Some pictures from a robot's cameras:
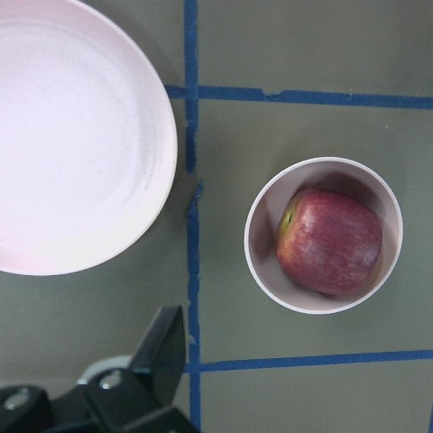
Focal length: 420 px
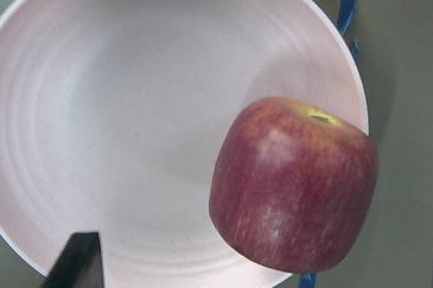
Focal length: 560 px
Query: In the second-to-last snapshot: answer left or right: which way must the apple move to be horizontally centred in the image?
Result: left
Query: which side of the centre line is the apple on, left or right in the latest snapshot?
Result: right
